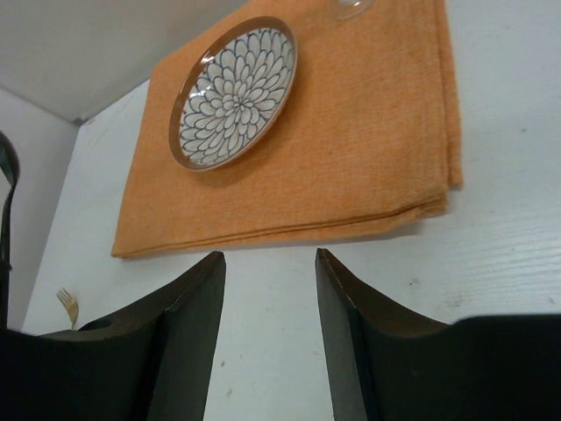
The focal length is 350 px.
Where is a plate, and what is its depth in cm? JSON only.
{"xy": [234, 92], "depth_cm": 44.6}
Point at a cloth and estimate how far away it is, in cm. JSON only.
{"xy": [357, 160], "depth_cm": 30.6}
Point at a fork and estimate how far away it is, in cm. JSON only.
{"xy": [65, 297], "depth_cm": 57.4}
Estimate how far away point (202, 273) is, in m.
0.114
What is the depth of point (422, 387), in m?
0.046
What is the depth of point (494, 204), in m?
0.243
